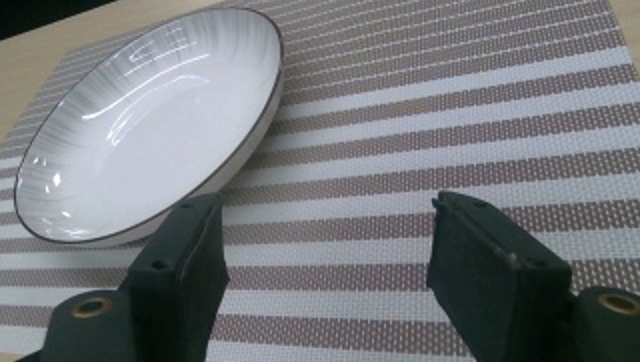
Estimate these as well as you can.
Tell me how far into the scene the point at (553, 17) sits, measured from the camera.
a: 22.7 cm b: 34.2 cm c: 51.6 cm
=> a
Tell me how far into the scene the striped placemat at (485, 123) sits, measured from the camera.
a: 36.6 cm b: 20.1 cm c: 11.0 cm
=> b
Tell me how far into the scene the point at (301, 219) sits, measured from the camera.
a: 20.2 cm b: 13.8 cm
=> a
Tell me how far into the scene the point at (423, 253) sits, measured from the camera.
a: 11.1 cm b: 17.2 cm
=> b
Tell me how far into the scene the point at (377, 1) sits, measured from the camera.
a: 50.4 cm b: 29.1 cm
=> b
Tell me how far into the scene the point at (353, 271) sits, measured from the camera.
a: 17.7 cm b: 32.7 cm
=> a
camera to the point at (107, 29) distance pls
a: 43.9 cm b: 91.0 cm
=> a
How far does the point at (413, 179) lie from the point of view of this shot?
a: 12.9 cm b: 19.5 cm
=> b
